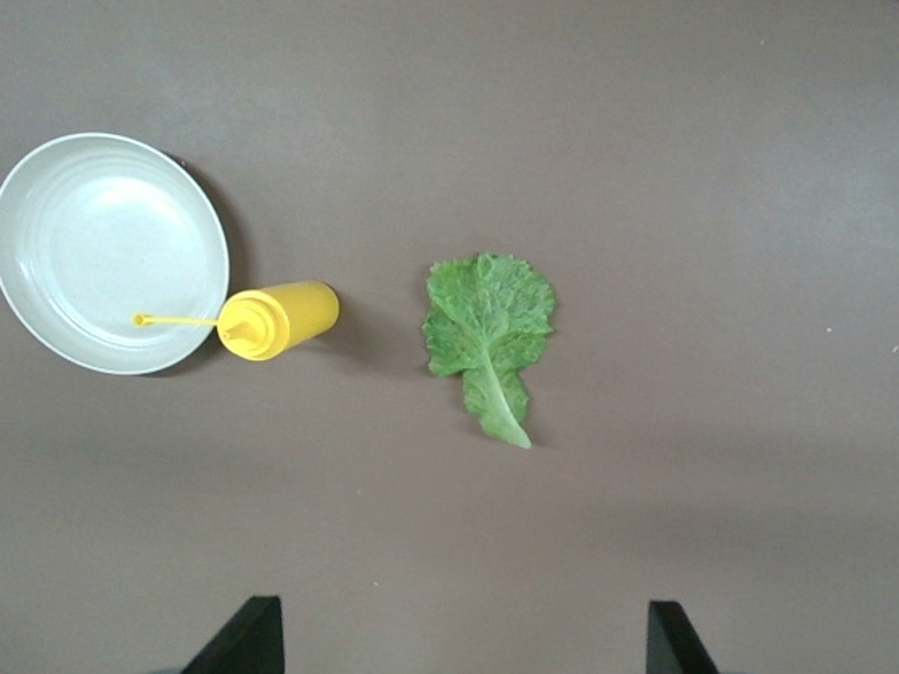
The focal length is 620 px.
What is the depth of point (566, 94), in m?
0.515
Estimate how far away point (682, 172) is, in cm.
52.9
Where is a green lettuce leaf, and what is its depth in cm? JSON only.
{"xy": [491, 330], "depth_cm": 53.8}
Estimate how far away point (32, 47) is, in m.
0.507
